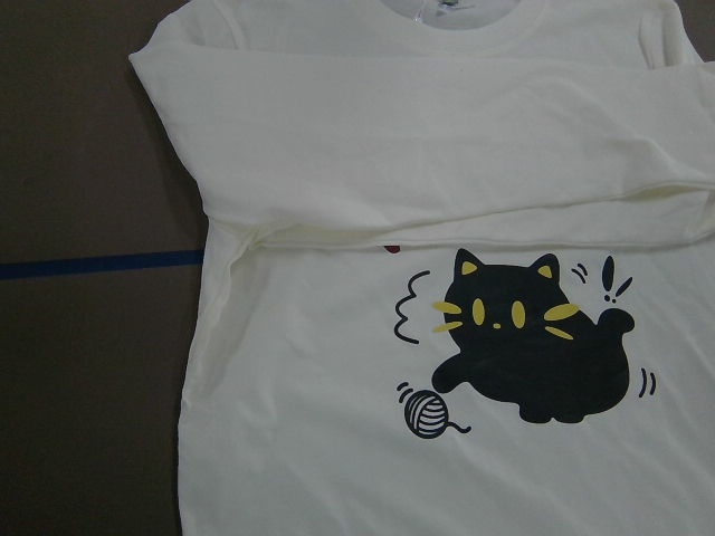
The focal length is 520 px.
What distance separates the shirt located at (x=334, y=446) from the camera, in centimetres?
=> 33.2cm.
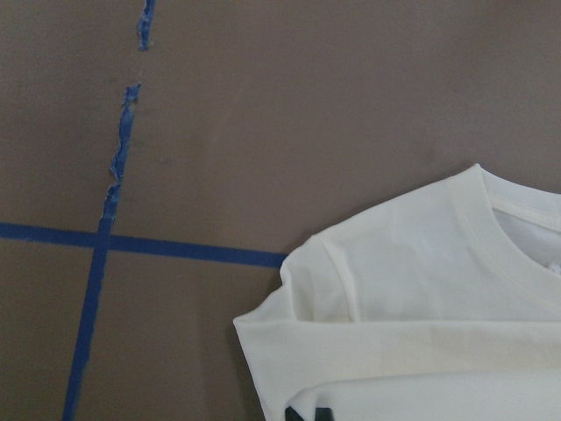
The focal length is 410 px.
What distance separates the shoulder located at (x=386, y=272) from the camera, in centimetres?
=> 27.6cm.
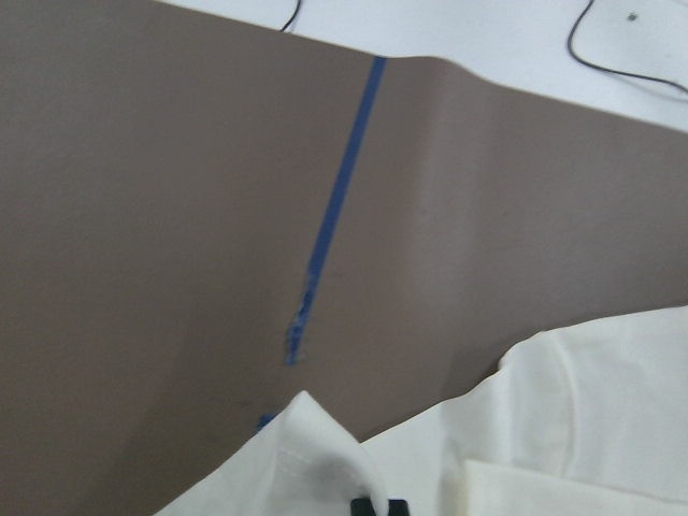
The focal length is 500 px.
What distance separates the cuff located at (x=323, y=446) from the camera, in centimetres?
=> 19.1cm.
